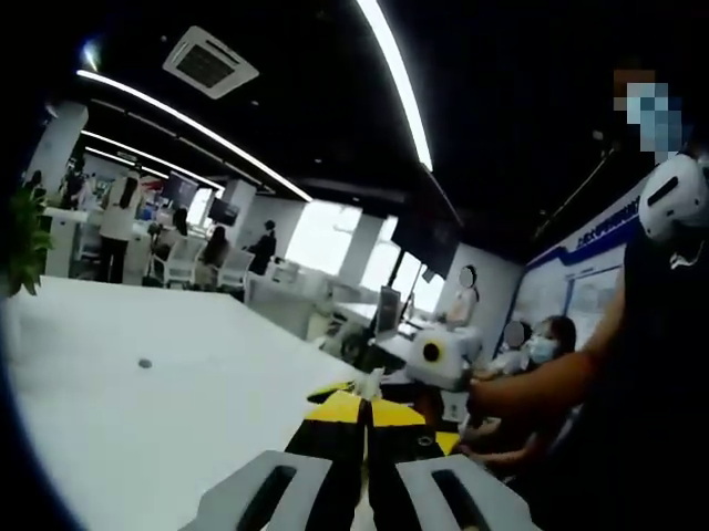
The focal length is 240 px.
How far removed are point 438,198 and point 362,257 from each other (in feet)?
11.99

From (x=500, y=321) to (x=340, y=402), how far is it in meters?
4.28

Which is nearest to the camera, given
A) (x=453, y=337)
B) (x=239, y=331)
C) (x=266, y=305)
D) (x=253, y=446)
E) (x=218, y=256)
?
(x=453, y=337)

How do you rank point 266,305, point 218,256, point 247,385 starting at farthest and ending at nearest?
point 218,256 > point 266,305 > point 247,385

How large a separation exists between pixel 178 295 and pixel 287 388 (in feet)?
2.26

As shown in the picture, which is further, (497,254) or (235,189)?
(235,189)

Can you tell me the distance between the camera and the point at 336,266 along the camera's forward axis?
15.428 ft

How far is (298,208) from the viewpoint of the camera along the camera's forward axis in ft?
16.64

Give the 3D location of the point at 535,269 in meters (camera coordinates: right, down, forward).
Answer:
(2.637, -0.273, 2.953)

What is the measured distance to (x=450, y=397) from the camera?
23.6 cm

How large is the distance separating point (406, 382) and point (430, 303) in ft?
12.76

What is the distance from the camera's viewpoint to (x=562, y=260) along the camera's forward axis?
2020 millimetres

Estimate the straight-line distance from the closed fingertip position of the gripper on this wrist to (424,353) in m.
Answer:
0.16

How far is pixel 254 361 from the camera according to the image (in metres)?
0.62

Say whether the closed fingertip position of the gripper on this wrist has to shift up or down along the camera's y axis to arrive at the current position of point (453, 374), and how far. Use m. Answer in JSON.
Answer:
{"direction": "down", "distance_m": 0.050}

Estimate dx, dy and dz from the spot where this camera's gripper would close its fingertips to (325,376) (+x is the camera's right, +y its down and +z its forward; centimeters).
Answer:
(-13.3, 24.5, 59.8)

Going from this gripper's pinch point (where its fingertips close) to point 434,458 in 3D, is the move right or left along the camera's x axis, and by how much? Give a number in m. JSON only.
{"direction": "right", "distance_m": 0.023}

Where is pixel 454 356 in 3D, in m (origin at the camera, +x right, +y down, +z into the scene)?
(0.102, 0.081, 0.248)

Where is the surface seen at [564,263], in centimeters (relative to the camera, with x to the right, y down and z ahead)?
(224.0, -26.1, 193.6)

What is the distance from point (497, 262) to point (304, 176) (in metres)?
4.02

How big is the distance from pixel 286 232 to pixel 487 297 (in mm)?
4430

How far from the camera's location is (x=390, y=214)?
4.55 metres

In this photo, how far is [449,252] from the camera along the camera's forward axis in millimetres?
1212

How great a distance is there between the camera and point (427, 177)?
85.0cm

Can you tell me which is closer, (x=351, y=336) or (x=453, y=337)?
(x=453, y=337)

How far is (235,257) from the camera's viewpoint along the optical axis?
2597mm

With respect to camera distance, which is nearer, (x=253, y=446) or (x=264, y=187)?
(x=253, y=446)
